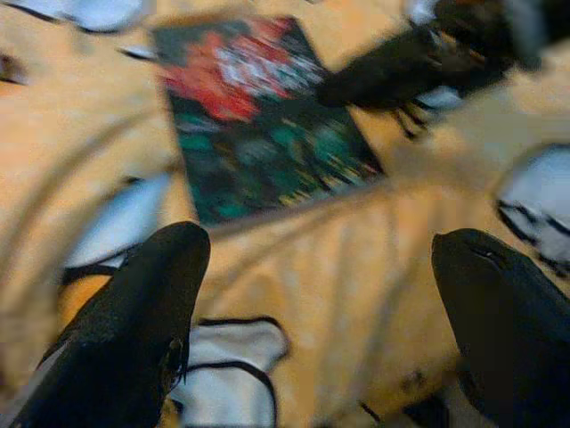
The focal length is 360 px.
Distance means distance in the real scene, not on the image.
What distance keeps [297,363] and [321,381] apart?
2.2 centimetres

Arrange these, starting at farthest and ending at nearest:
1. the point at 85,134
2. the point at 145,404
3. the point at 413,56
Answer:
the point at 85,134, the point at 413,56, the point at 145,404

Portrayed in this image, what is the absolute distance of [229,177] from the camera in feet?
0.826

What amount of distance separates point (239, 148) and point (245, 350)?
145 millimetres

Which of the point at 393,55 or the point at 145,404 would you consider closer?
the point at 145,404

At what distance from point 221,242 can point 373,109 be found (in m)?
0.129

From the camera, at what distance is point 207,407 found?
0.254 meters

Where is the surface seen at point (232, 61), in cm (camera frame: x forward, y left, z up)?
(29.7, 4.5, 12.4)

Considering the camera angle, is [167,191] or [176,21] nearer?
[167,191]

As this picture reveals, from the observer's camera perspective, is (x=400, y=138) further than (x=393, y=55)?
Yes

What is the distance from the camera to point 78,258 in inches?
8.65

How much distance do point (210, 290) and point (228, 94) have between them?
148mm

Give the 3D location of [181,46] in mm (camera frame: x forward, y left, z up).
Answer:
(300, 87, 138)

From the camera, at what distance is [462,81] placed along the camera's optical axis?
0.198 meters

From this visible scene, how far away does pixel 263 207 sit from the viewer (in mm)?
245

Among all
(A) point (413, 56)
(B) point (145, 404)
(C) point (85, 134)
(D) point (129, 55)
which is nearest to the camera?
(B) point (145, 404)

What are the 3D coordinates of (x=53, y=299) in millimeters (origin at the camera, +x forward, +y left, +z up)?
(217, 138, -50)

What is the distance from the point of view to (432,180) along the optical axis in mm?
274

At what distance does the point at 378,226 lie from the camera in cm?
26.3

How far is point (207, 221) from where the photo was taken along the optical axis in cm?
23.7

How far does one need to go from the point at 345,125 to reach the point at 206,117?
0.103 metres

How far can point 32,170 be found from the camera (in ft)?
0.723

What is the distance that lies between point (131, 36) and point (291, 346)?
283 mm
